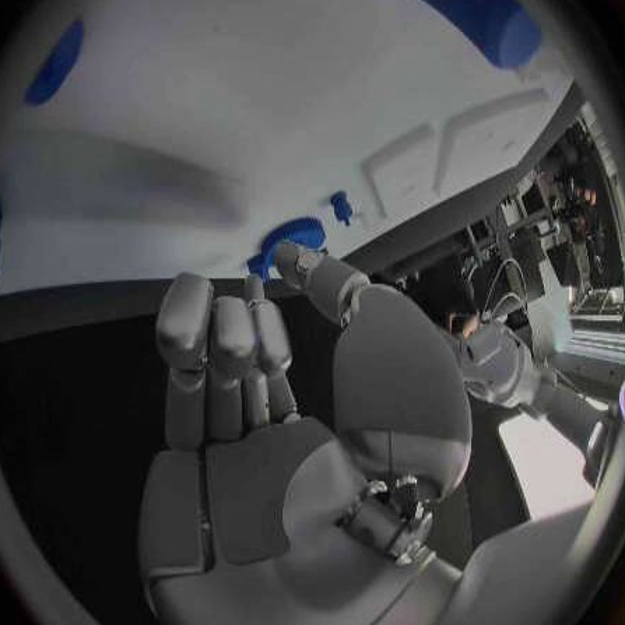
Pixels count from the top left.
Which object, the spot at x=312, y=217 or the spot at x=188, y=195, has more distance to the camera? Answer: The spot at x=312, y=217.
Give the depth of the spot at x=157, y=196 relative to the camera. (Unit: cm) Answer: It's about 6.5 centimeters away.
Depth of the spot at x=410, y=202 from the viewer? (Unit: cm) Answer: Roughly 17.6 centimeters.
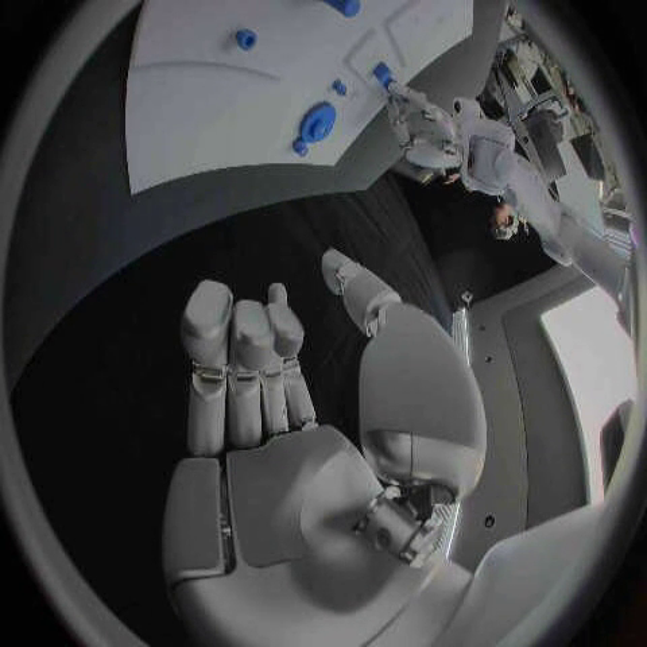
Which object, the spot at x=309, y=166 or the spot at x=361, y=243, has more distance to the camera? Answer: The spot at x=361, y=243.
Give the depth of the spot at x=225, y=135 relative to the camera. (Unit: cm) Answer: It's about 14.4 centimeters away.
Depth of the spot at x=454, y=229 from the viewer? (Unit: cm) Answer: Roughly 232.8 centimeters.
